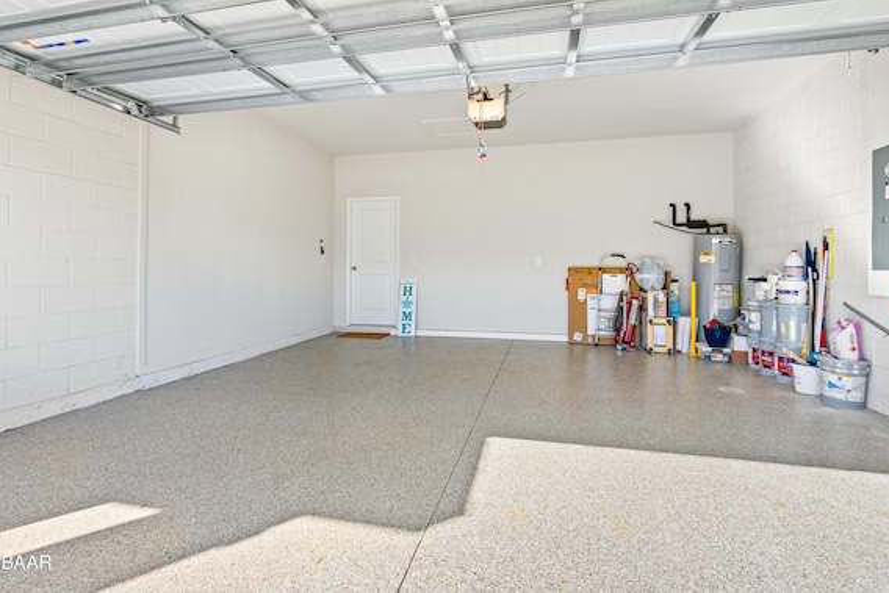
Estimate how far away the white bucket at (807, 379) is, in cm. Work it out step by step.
Opposite edges: (806, 363), (806, 395)
Real span ~ 27.4 cm
Span in pixels = 395 - 363 = 32 px
Focal length ~ 470 px
Depth = focal length * real span / span in pixels = 470 * 27.4 / 32 = 402.4 cm
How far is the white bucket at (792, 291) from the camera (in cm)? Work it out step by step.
Opposite edges: (776, 291), (807, 291)
Real span ~ 28.2 cm
Span in pixels = 807 - 776 = 31 px
Depth = focal length * real span / span in pixels = 470 * 28.2 / 31 = 427.5 cm
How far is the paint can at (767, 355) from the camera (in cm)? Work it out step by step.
Opposite edges: (767, 340), (767, 375)
Real span ~ 35.9 cm
Span in pixels = 375 - 340 = 35 px
Depth = focal length * real span / span in pixels = 470 * 35.9 / 35 = 482.1 cm
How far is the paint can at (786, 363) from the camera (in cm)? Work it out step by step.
Opposite edges: (785, 346), (785, 383)
Real span ~ 34.1 cm
Span in pixels = 383 - 346 = 37 px
Depth = focal length * real span / span in pixels = 470 * 34.1 / 37 = 433.2 cm
